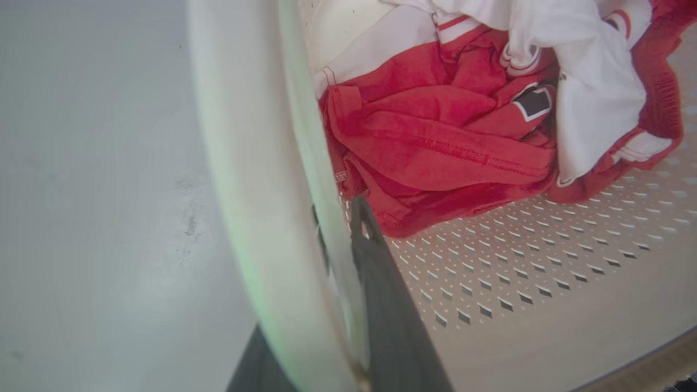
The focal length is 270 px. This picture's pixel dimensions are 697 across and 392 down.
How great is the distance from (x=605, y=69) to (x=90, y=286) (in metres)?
0.447

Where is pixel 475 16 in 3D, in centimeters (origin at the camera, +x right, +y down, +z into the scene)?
(8.6, -11.7, 17.7)

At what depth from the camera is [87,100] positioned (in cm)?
18.5

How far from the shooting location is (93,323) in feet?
0.826

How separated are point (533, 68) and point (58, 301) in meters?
0.454

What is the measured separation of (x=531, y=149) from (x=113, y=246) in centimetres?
35.1

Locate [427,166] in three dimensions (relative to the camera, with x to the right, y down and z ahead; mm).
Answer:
(55, -15, 185)

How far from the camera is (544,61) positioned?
0.174m

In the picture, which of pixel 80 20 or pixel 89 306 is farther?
pixel 89 306

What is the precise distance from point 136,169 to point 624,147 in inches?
14.69

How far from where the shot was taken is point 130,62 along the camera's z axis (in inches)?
7.13

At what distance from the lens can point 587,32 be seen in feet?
0.497

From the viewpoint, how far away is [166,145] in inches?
8.14

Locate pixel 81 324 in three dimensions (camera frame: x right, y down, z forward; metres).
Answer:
(-0.268, 0.138, 0.252)

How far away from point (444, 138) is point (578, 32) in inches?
3.87

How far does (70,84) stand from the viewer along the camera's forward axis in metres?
0.180

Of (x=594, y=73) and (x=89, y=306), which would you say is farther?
(x=89, y=306)

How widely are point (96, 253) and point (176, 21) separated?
21.1 cm

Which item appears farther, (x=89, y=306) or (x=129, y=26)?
(x=89, y=306)

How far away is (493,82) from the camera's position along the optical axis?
19.3cm

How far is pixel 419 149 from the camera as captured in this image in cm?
18.2
